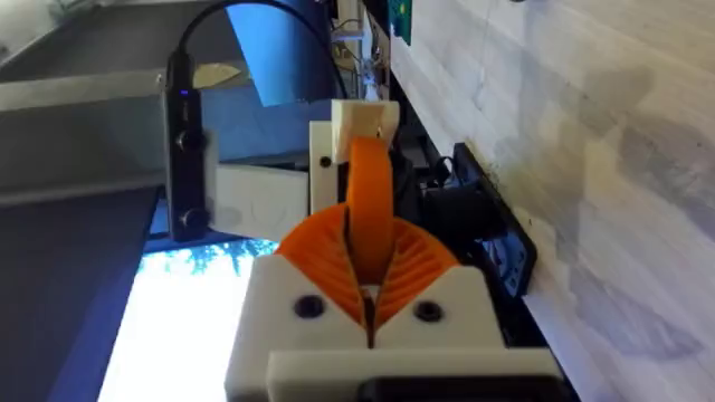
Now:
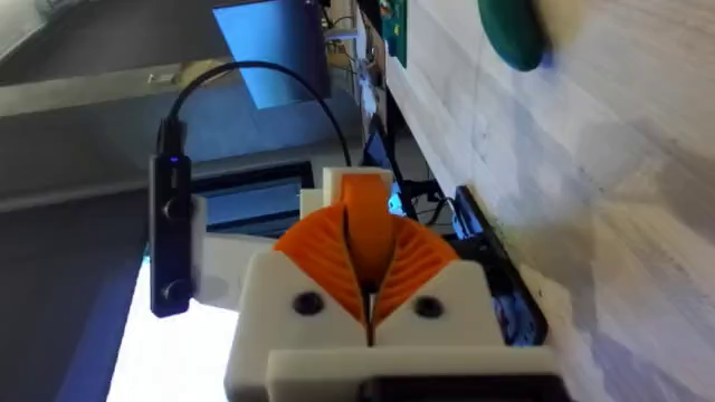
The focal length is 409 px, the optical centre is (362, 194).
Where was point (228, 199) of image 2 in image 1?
hidden
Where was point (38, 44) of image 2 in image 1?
[49, 44]
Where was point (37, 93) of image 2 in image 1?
[46, 90]
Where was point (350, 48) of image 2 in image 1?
[355, 50]
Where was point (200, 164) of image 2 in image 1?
hidden
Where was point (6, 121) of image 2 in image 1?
[13, 116]
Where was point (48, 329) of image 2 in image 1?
[44, 324]
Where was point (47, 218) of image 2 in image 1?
[48, 214]
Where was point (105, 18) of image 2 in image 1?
[116, 21]
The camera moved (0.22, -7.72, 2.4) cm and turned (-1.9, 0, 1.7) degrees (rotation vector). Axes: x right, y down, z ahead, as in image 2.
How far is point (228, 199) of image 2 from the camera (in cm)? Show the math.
In image 1: hidden, so can't triangulate
Depth ≈ 361.5 cm
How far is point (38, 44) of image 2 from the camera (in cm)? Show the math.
In image 1: (49, 44)
Lens distortion: small
With the camera's turn undone = (49, 44) rotated by (1.9, 0, -1.7) degrees = (41, 38)
Shift in y = 38 - 44 = -6 px, too small to triangulate
Depth ≈ 462.5 cm
